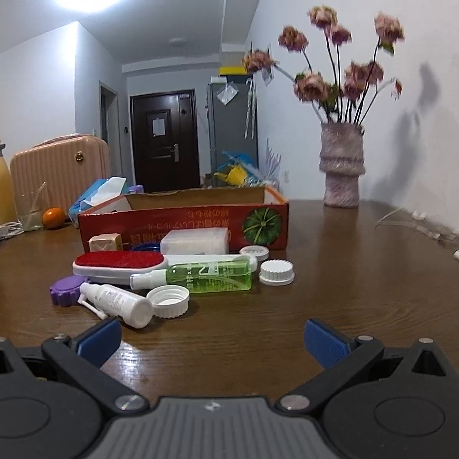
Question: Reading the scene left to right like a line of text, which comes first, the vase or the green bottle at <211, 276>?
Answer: the green bottle

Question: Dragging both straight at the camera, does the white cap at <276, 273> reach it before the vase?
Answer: yes

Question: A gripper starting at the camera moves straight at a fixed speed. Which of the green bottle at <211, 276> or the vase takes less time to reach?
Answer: the green bottle

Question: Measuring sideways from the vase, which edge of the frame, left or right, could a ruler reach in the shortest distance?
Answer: right

